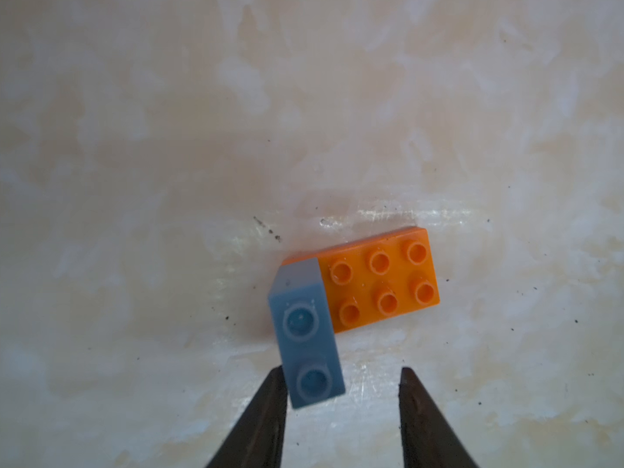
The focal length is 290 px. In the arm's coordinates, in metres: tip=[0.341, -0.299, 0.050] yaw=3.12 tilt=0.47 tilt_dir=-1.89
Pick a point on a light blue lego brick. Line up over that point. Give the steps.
Light blue lego brick: at (305, 334)
Going straight down, the gripper lands at: (342, 379)
Offset right in the image ≈ -0.012 m
Offset up in the image ≈ 0.021 m
Image right, in the arm's axes = (cos(yaw), sin(yaw)) = (cos(3.12), sin(3.12)) = (-1.000, 0.022)
Image up, in the arm's axes = (-sin(yaw), cos(yaw)) = (-0.022, -1.000)
Move = offset right × image right + offset up × image up = -0.012 × (-1.000, 0.022) + 0.021 × (-0.022, -1.000) = (0.012, -0.021) m
Target = tip + move = (0.341, -0.299) + (0.012, -0.021) = (0.353, -0.320) m
Distance to move = √(0.012² + (-0.021)²) = 0.024 m
Lined up already (within 0.02 m)? 0.024 ≥ 0.02, so no
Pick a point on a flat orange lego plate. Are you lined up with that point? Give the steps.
Flat orange lego plate: at (382, 281)
Going straight down, the gripper lands at: (342, 379)
Offset right in the image ≈ 0.020 m
Offset up in the image ≈ 0.023 m
Image right, in the arm's axes = (cos(yaw), sin(yaw)) = (cos(3.12), sin(3.12)) = (-1.000, 0.022)
Image up, in the arm's axes = (-sin(yaw), cos(yaw)) = (-0.022, -1.000)
Move = offset right × image right + offset up × image up = 0.020 × (-1.000, 0.022) + 0.023 × (-0.022, -1.000) = (-0.021, -0.023) m
Target = tip + move = (0.341, -0.299) + (-0.021, -0.023) = (0.320, -0.322) m
Distance to move = √((-0.021)² + (-0.023)²) = 0.031 m
Lined up (within 0.02 m)? 0.031 ≥ 0.02, so no
